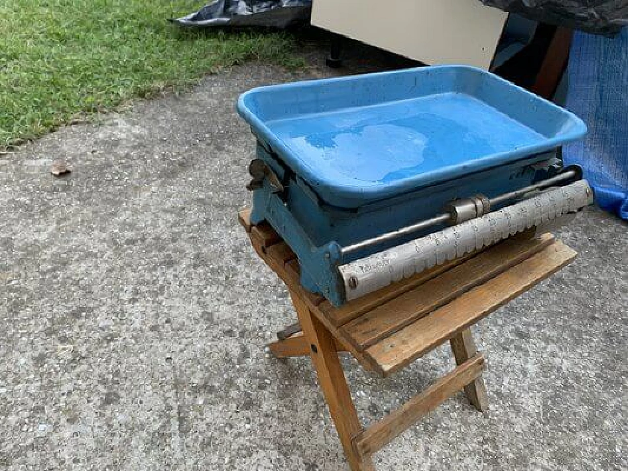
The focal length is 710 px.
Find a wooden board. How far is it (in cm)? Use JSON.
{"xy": [468, 309], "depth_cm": 78.2}
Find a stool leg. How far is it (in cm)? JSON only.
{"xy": [462, 356], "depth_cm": 99.8}
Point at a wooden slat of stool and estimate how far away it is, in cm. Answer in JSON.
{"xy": [440, 290], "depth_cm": 79.5}
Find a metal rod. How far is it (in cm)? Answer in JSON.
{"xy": [448, 217], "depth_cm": 74.3}
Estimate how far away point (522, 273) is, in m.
0.84
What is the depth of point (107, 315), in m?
1.09
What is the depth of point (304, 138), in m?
0.78
